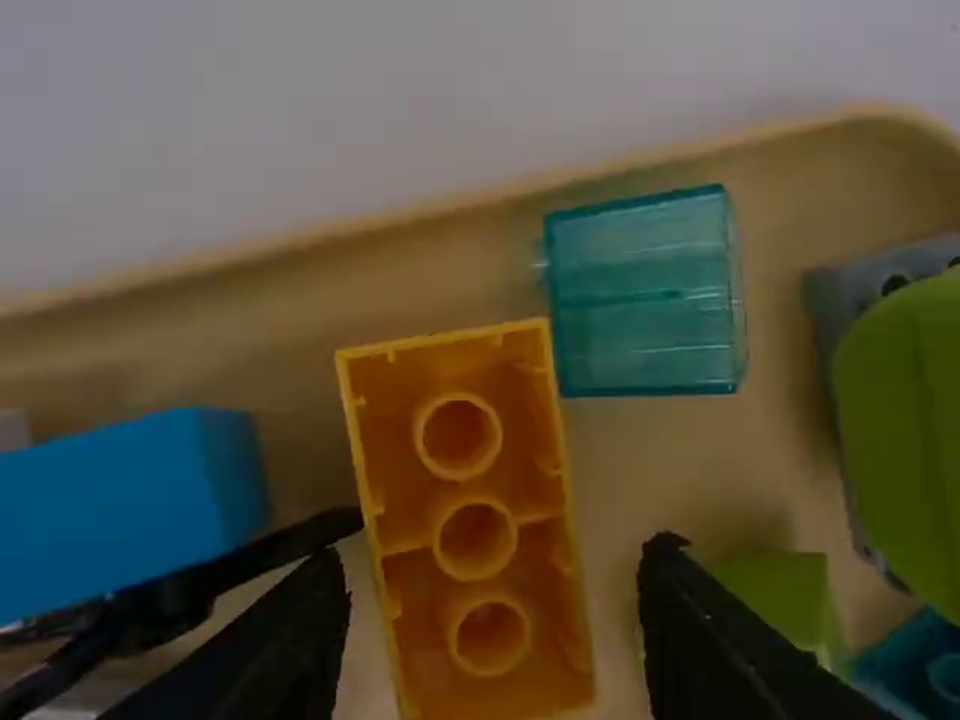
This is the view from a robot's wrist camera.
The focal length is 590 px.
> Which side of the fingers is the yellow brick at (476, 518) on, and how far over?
0.3 centimeters to the left
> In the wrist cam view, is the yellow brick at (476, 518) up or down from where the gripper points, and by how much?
1.4 centimeters up
